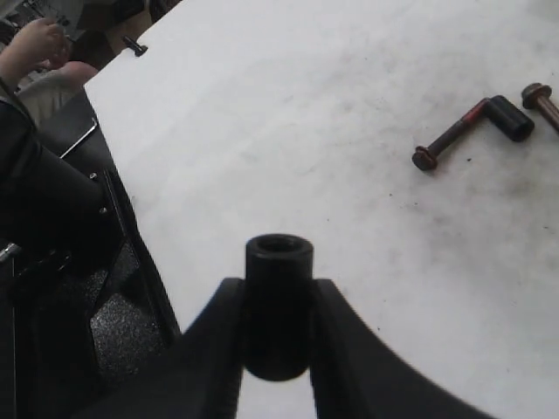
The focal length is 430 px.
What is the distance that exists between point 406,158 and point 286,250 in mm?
257

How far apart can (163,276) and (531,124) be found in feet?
1.062

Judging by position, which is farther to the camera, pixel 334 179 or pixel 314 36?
pixel 314 36

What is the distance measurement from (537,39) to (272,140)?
0.241m

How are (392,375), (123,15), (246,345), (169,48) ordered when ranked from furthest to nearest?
(123,15) > (169,48) > (246,345) > (392,375)

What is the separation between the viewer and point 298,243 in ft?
0.377

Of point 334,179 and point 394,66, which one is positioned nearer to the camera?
point 334,179

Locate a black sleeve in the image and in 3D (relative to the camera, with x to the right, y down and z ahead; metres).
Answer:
(278, 305), at (-0.001, 0.028, 0.105)

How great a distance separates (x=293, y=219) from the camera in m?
0.364

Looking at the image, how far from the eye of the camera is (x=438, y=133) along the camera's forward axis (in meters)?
0.344

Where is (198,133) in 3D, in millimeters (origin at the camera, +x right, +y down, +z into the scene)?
(-95, -67, 499)

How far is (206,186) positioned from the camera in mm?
441

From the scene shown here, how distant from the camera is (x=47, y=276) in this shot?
456 millimetres

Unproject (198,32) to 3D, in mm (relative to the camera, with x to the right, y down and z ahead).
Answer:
(-122, -234, 640)

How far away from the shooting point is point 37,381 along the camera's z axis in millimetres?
385

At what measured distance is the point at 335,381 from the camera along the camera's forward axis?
0.082 metres

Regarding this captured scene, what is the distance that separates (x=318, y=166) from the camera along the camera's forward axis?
0.385 metres

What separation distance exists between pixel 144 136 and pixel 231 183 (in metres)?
0.188
